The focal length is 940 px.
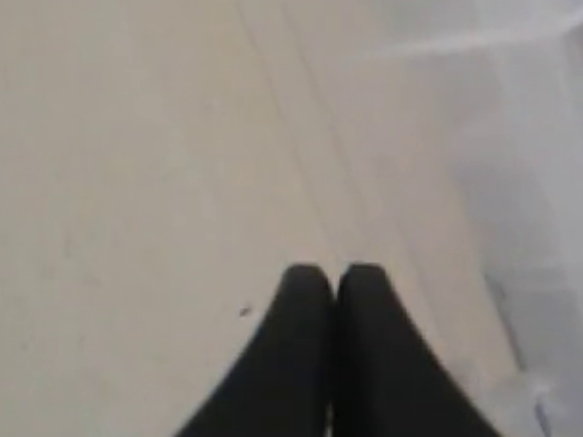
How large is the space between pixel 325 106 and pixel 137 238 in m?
0.080

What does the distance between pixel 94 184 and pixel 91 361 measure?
0.050 meters

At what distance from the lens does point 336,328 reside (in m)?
0.103

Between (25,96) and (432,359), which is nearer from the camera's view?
(432,359)

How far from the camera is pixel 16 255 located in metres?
0.275

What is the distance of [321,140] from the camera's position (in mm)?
324

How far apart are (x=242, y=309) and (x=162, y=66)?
81 millimetres

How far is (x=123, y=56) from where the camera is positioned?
11.43 inches

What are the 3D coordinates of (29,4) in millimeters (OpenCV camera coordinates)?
(-76, -63, 277)

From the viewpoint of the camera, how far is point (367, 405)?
8.9 centimetres

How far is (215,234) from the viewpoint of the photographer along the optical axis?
1.000 feet

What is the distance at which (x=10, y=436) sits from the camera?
275 millimetres

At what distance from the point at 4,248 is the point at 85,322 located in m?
0.032

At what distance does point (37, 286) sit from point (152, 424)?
0.177 feet

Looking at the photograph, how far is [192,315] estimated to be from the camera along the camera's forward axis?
30.1cm

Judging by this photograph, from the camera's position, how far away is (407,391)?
89 mm

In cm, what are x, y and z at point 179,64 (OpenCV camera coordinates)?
(-3.6, -4.9, 29.9)

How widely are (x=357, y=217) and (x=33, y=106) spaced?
116mm

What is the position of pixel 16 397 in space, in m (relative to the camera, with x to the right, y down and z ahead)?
(-0.075, 0.048, 0.276)
